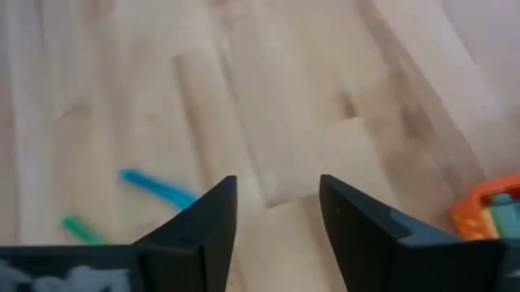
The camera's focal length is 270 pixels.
How far to go forward till I'm level with the blue marker at (158,188)?
[A] 94 millimetres
[B] 64 millimetres
[C] 31 millimetres
[D] 44 millimetres
A
For this frame, decide whether the end effector is aligned with the blue marker at (158,188) to within 50 millimetres.
[A] Yes
[B] No
B
